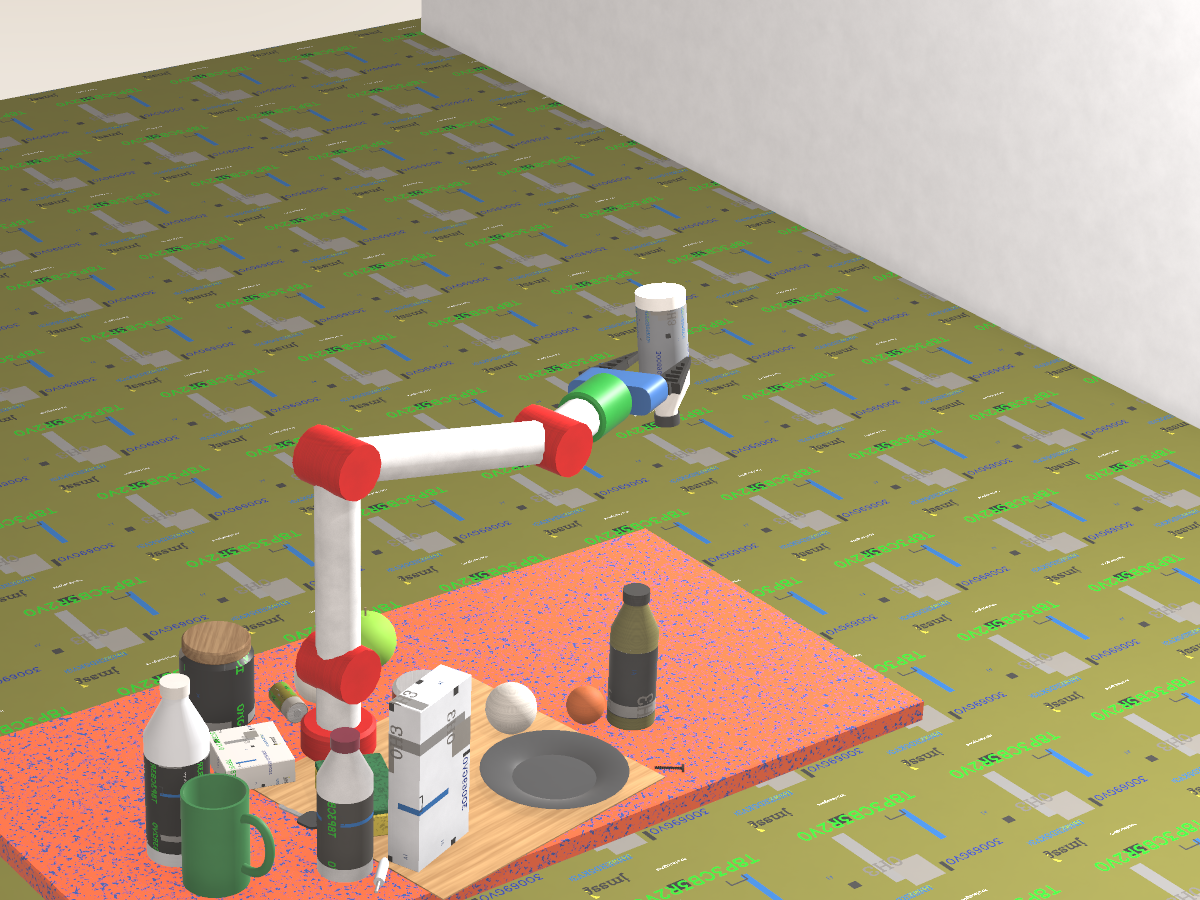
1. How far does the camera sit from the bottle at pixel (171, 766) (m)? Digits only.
3.08
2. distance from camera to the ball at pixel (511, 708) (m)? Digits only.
3.35
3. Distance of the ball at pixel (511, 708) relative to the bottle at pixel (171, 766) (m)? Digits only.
0.43
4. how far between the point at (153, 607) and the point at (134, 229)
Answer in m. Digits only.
1.81
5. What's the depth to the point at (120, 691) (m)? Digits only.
5.23
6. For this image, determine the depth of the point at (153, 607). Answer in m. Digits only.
5.50
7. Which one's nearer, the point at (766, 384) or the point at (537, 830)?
point at (537, 830)
